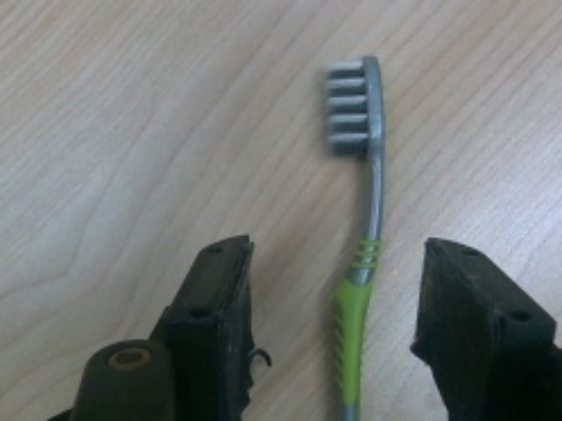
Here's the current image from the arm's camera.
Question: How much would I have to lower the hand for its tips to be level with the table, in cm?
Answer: The fingertips are 4.7 centimeters off the table.

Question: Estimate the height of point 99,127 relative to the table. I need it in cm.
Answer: Measured up from the table, point 99,127 is at 0.0 centimeters.

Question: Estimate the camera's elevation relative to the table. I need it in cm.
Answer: The camera is 16.0 centimeters above the table.

